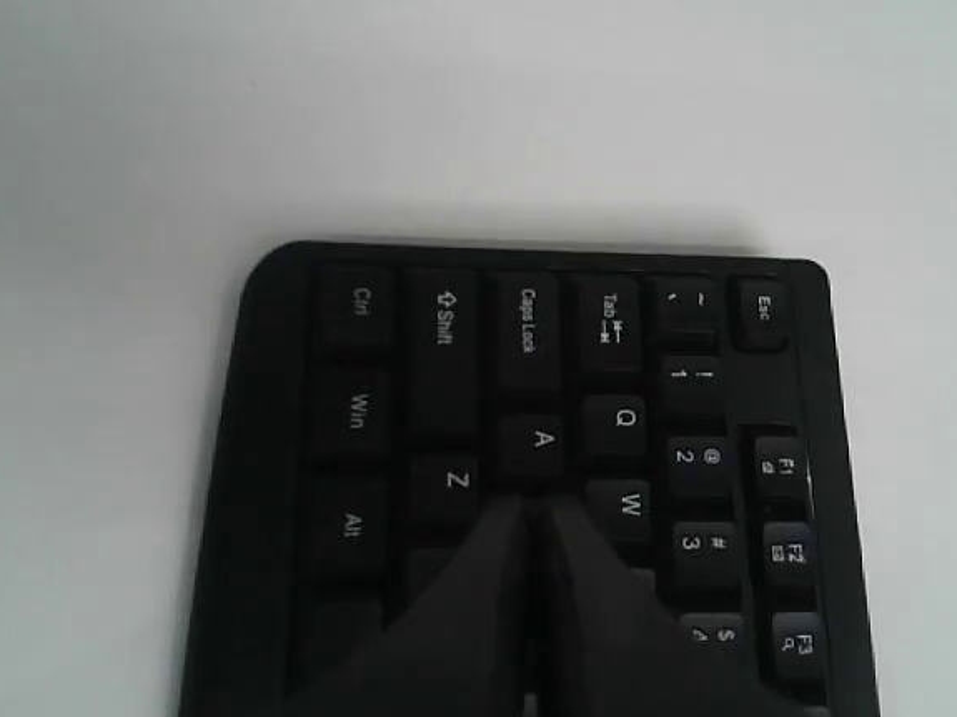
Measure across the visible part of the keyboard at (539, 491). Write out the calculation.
Physical span ≈ 14.2 cm
Opposite edges: (208, 503), (850, 480)
Span in pixels = √((850 − 208)² + (503 − 480)²) = 642 px
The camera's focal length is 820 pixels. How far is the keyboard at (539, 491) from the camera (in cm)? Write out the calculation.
Distance = focal length × physical span ÷ span in pixels = 820 × 14.2 ÷ 642 = 18.1 cm
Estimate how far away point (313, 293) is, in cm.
18.3
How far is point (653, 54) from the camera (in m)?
0.23
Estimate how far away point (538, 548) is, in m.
0.10
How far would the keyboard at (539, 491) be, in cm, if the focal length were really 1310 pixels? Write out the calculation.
Distance = focal length × physical span ÷ span in pixels = 1310 × 14.2 ÷ 642 = 29.0 cm
